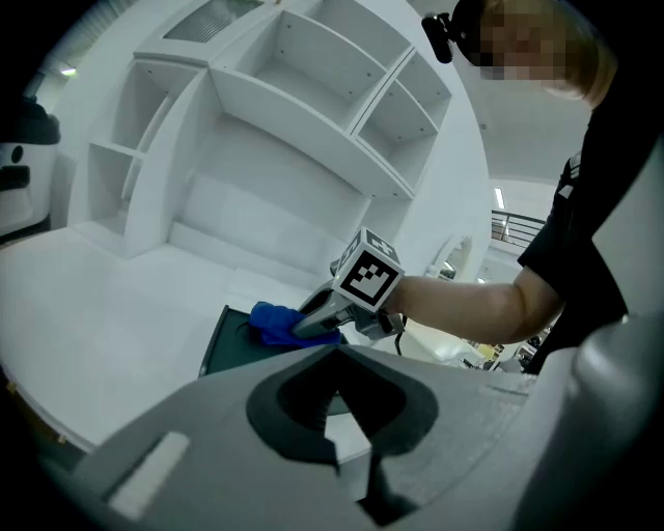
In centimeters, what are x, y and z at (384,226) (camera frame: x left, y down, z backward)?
(-18.7, -14.9, -55.8)

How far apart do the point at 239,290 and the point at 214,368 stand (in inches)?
12.78

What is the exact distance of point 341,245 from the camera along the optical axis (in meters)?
0.71

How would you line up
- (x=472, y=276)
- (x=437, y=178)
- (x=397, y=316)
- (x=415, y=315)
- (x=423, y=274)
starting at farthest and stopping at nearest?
(x=472, y=276)
(x=423, y=274)
(x=437, y=178)
(x=397, y=316)
(x=415, y=315)

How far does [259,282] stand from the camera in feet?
1.73

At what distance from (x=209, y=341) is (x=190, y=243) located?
1.389ft

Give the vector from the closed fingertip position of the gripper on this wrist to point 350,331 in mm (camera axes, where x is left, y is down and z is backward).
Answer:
(-50, 180, -426)

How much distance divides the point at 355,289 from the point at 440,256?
1.12m

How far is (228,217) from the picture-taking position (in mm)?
500

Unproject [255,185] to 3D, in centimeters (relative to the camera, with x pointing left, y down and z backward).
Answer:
(28.5, -29.8, -49.9)

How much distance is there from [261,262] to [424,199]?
0.93m

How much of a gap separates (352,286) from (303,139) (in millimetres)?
501

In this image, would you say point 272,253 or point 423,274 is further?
point 423,274

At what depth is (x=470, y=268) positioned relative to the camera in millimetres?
1318

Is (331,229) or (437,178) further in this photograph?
(437,178)

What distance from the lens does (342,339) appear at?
12.54 inches

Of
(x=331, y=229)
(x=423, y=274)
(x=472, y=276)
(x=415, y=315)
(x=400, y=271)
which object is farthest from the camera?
(x=472, y=276)

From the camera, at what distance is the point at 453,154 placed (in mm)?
790

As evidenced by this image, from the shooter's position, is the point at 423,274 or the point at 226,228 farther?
the point at 423,274

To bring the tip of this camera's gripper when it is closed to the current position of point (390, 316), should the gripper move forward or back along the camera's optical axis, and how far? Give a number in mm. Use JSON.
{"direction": "forward", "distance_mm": 125}

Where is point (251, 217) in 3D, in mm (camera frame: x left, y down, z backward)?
(308, -185, -533)

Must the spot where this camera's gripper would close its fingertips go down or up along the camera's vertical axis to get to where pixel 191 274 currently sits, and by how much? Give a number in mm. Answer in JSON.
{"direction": "up", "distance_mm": 32}

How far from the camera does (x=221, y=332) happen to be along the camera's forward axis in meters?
0.18

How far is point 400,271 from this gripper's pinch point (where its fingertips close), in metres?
0.10

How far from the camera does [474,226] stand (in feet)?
3.83

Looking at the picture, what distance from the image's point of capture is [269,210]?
1.802 ft

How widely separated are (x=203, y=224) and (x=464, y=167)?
1.64 m
